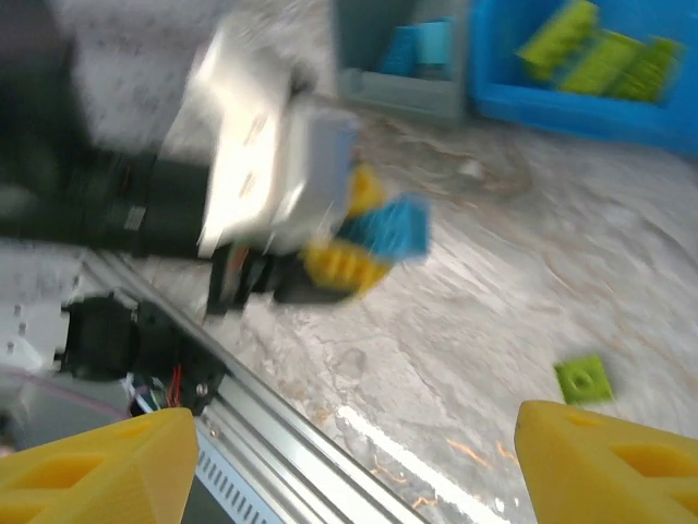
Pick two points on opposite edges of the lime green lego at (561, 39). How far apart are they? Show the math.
Real span ≈ 3.4 cm
Edges: (545, 24), (574, 51)
Span in pixels = √((574 - 545)² + (51 - 24)²) = 40 px
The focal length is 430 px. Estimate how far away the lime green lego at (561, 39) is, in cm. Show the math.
Depth = focal length · real span / span in pixels = 430 · 3.4 / 40 = 36.5 cm
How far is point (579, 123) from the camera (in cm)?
32.7
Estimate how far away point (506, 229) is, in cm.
37.4
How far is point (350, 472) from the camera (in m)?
0.388
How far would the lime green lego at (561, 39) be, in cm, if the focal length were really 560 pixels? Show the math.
Depth = focal length · real span / span in pixels = 560 · 3.4 / 40 = 47.6 cm
